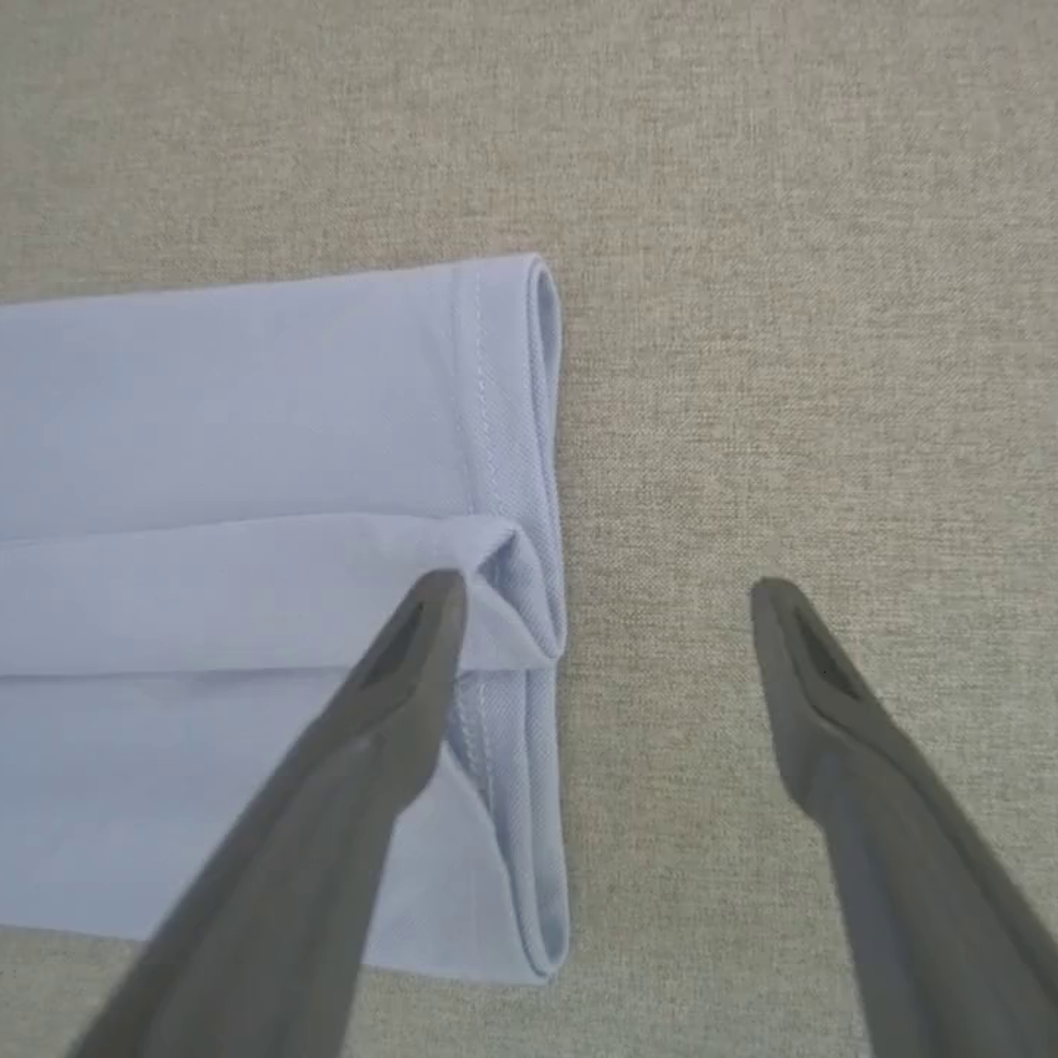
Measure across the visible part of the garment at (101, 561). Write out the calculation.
Physical span ≈ 15.2 cm
Edge pixels: (100, 298), (103, 933)
Span in pixels = √((103 - 100)² + (933 - 298)²) = 635 px
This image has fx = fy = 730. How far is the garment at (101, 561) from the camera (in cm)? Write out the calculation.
Distance from the camera = focal length · physical span / span in pixels = 730 · 15.2 / 635 = 17.5 cm
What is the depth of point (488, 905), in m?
0.151
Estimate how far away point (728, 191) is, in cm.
16.7
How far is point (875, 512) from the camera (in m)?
0.161
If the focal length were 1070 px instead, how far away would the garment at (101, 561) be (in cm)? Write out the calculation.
Distance from the camera = focal length · physical span / span in pixels = 1070 · 15.2 / 635 = 25.6 cm
